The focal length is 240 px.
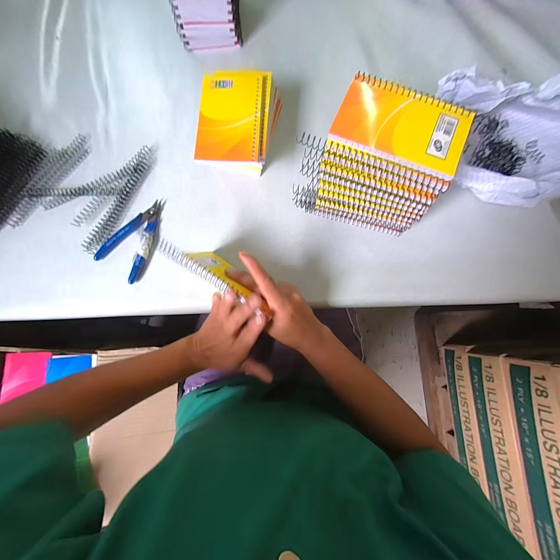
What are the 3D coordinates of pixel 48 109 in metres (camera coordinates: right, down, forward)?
(-0.378, -0.279, 0.401)

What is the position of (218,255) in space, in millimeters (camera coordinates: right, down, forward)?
(-88, -35, 353)

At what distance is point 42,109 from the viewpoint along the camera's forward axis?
1.317 ft

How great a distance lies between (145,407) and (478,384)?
35.45 inches

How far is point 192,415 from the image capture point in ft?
1.286

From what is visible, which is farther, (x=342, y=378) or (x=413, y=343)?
(x=413, y=343)

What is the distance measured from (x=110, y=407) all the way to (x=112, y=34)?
0.599 metres

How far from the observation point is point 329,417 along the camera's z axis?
29.1 cm

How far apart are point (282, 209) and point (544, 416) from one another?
75.3cm

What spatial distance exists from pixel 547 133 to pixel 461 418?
2.782 ft

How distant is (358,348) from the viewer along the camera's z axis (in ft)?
1.499

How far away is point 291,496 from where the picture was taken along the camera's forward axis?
0.200 meters

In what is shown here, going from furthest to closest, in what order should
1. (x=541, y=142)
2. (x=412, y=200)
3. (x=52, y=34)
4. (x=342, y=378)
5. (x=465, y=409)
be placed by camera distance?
1. (x=465, y=409)
2. (x=52, y=34)
3. (x=541, y=142)
4. (x=342, y=378)
5. (x=412, y=200)

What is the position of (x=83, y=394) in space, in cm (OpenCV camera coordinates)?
(-21.4, 12.5, 26.7)

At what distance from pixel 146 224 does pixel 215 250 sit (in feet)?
0.359

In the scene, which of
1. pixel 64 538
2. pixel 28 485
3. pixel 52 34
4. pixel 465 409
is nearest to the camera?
pixel 64 538

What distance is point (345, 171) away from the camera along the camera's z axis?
0.269 m

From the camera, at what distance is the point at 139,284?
0.350 m

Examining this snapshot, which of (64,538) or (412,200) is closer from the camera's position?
(64,538)

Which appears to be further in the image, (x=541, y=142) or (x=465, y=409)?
(x=465, y=409)

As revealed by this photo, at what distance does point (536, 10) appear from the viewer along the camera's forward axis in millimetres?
435

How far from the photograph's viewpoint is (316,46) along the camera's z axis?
0.415 meters

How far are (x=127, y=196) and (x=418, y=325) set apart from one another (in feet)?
3.751
